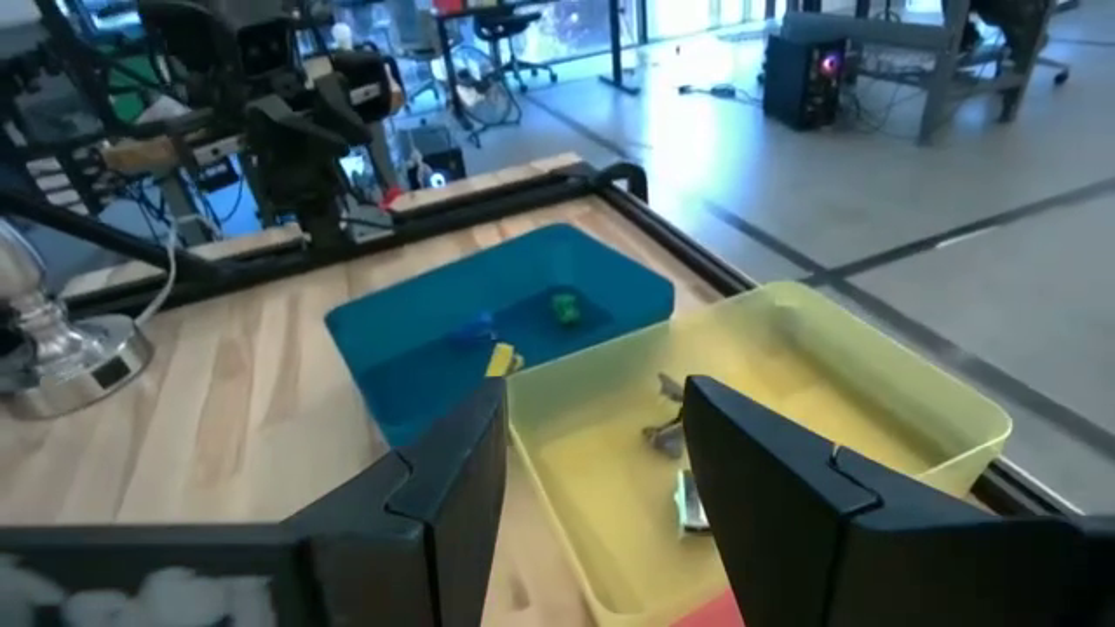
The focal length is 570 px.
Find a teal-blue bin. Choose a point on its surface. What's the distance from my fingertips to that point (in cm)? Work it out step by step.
Where the fingertips would meet: at (609, 410), depth ~ 10.9 cm
Teal-blue bin: at (412, 338), depth ~ 54.7 cm
Ahead = object depth - fingertip depth = 54.7 - 10.9 = 43.8 cm
Right of the fingertips ~ -14.8 cm
Down from the fingertips ~ 0.6 cm
Distance = sqrt(ahead**2 + right**2 + down**2) = sqrt(43.8**2 + (-14.8)**2 + 0.6**2) = 46.2 cm
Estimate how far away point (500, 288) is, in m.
0.58
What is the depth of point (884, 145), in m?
3.04
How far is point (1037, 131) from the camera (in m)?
2.92
